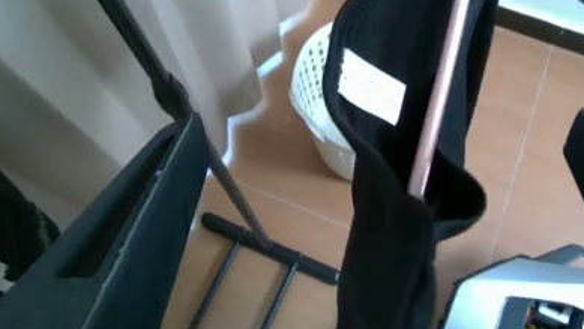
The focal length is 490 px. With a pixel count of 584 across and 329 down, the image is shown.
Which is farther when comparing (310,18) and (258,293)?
(310,18)

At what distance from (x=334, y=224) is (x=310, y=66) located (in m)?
0.425

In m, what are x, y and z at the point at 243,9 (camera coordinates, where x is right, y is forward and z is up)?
(-0.112, 1.195, 0.377)

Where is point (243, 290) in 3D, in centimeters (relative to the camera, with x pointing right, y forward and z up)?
(-11.7, 128.2, -32.2)

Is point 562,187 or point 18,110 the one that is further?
point 562,187

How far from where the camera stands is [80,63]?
31.38 inches

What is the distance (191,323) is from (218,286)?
109mm

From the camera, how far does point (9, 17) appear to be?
0.630 m

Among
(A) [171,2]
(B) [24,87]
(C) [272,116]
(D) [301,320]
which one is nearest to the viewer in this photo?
(B) [24,87]

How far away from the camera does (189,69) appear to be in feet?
3.492

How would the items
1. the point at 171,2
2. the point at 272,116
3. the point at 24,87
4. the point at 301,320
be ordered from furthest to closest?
the point at 272,116, the point at 301,320, the point at 171,2, the point at 24,87

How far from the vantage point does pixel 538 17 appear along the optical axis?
4.524ft

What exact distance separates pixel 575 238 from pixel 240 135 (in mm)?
978

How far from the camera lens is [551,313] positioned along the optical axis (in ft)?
3.350

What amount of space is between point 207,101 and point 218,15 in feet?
0.904

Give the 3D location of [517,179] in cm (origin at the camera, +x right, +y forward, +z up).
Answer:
(63.4, 130.0, -4.2)

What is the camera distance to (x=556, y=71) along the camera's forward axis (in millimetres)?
1411

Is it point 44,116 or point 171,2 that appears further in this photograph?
point 171,2

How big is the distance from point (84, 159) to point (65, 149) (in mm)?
57

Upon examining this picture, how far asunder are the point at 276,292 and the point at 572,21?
1150 millimetres

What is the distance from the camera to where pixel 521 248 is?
4.015 feet

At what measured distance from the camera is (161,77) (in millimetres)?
533

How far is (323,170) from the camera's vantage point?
138.2 cm
